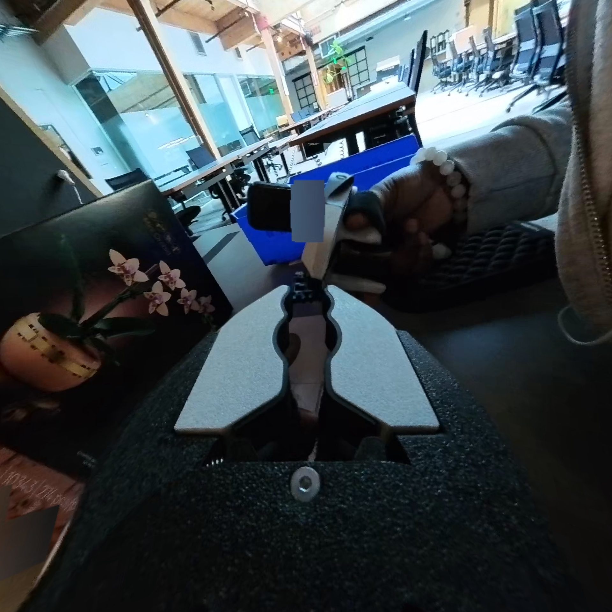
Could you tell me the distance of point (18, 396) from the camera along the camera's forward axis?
17.2 cm

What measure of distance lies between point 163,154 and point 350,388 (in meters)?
5.427

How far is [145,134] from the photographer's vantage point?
161.09 inches

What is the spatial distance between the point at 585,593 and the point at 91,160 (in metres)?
5.571

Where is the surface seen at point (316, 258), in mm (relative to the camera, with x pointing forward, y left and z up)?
(139, -6, 26)

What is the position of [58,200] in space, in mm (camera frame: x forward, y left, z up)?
(301, 290, 124)

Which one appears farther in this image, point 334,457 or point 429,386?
point 334,457

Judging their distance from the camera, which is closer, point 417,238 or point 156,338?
point 417,238

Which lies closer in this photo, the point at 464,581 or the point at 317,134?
the point at 464,581

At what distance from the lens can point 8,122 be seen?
287 mm

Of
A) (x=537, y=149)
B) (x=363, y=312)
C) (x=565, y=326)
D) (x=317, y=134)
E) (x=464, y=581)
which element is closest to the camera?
(x=464, y=581)

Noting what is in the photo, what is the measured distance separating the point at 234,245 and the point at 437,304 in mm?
519

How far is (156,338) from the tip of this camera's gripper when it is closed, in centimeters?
20.1

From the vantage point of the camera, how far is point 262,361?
83 millimetres

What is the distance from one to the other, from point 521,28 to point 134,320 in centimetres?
464.2

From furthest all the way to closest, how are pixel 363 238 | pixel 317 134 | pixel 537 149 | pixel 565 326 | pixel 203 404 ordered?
pixel 317 134, pixel 537 149, pixel 565 326, pixel 363 238, pixel 203 404

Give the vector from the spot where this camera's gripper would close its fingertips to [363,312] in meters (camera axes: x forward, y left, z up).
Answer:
(-0.040, -0.023, -0.012)

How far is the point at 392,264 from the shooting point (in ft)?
0.694

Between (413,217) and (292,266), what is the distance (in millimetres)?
250

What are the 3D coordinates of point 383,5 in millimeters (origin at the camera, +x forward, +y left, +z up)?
(4822, -1464, 5642)

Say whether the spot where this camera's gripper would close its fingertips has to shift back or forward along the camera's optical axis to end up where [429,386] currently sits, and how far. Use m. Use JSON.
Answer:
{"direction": "back", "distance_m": 0.071}

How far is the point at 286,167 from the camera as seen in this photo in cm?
440.8

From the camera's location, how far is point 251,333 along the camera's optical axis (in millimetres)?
94

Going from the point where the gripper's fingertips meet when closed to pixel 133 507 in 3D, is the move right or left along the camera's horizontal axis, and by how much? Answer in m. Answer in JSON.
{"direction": "left", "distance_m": 0.034}

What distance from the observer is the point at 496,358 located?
0.639 ft

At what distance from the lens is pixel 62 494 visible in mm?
188

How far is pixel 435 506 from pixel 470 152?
0.881 feet
